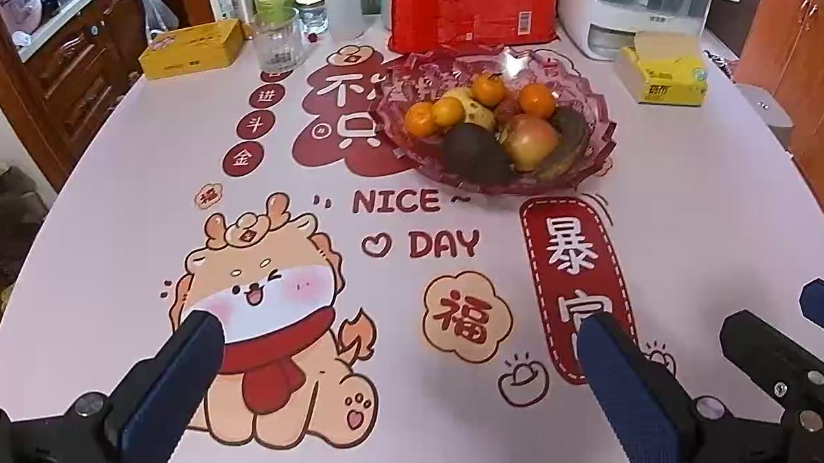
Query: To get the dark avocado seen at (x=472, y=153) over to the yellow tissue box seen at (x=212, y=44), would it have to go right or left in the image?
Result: left
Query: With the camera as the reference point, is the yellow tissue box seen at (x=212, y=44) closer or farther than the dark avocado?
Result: farther
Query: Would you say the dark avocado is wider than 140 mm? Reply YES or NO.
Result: NO
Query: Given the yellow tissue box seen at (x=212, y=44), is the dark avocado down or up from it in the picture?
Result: down
